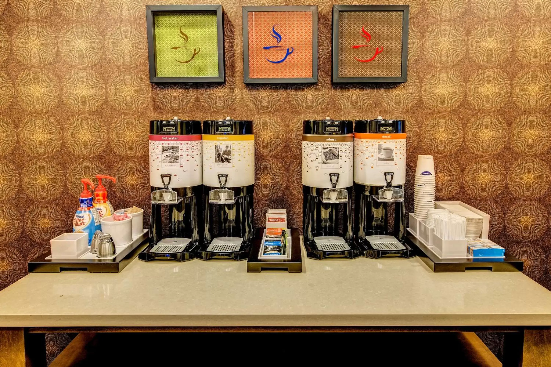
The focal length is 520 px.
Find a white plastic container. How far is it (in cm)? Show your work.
Location: (448, 247)
Endpoints: (430, 241), (466, 251)
Span in pixels = √((466 - 430)² + (251 - 241)²) = 37 px
True span ≈ 14.3 cm
Distance = focal length × true span / span in pixels = 520 × 14.3 / 37 = 201.0 cm
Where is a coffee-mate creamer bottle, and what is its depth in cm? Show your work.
Location: (86, 213)
Endpoints: (86, 178), (88, 245)
Span in pixels = √((88 - 86)² + (245 - 178)²) = 67 px
True span ≈ 27.8 cm
Distance = focal length × true span / span in pixels = 520 × 27.8 / 67 = 215.8 cm
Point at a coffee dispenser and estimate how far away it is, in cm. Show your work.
Location: (228, 188)
Endpoints: (227, 258), (228, 117)
Span in pixels = √((228 - 227)² + (258 - 117)²) = 141 px
True span ≈ 58.4 cm
Distance = focal length × true span / span in pixels = 520 × 58.4 / 141 = 215.4 cm
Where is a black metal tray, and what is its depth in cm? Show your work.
Location: (90, 262)
Endpoints: (29, 270), (148, 242)
Span in pixels = √((148 - 29)² + (270 - 242)²) = 122 px
True span ≈ 46.4 cm
Distance = focal length × true span / span in pixels = 520 × 46.4 / 122 = 197.8 cm
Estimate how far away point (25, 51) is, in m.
2.377
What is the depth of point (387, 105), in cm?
240.9
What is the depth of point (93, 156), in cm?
244.1
